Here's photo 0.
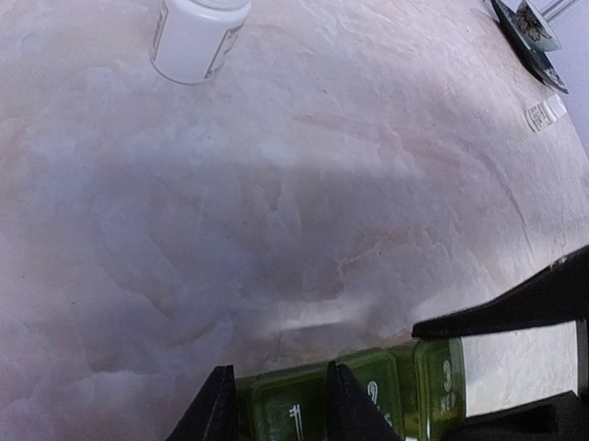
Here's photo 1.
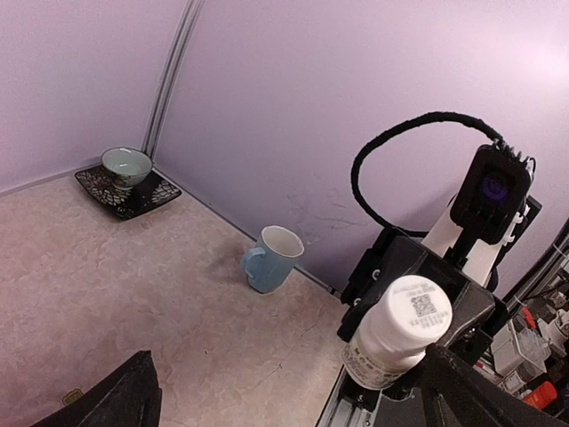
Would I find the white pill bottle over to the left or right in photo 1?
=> right
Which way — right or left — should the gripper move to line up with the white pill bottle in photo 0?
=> left
